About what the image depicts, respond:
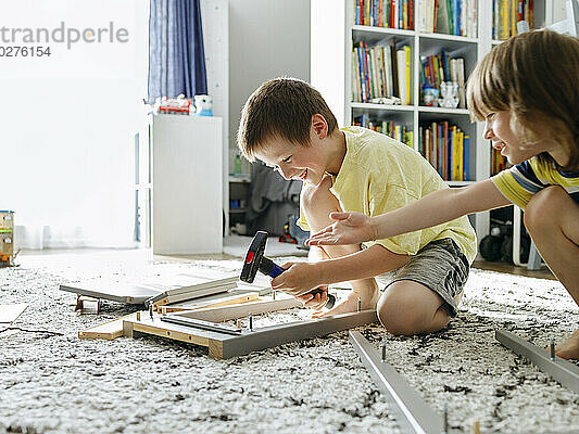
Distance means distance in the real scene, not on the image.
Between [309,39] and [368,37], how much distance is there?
2080 millimetres

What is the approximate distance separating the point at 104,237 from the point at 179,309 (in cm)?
245

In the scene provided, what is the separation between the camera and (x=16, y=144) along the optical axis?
331 cm

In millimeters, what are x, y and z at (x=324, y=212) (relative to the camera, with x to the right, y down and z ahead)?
(75, -11, 1299)

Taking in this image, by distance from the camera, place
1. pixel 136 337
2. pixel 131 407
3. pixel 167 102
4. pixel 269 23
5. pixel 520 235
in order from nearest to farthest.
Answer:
pixel 131 407 < pixel 136 337 < pixel 520 235 < pixel 167 102 < pixel 269 23

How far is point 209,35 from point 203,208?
152 centimetres

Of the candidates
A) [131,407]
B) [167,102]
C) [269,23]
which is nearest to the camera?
[131,407]

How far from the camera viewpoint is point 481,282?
1810 mm

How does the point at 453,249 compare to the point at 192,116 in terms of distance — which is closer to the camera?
the point at 453,249

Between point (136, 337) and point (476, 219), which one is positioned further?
point (476, 219)

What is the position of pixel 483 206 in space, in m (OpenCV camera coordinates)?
(0.30, -0.02, 0.94)

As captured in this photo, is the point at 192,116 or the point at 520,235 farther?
the point at 192,116

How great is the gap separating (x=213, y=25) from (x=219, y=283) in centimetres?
300

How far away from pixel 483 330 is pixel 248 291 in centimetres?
55

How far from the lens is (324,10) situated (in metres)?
2.75

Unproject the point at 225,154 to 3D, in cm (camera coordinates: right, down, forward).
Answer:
(-43, -42, 401)

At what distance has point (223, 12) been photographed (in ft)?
13.1

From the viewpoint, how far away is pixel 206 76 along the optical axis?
3.94 m

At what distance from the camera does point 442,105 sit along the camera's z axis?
264 centimetres

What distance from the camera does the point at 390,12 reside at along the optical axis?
2589 millimetres

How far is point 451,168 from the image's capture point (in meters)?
2.65

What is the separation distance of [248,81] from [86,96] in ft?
4.40

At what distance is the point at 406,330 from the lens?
1.06 m
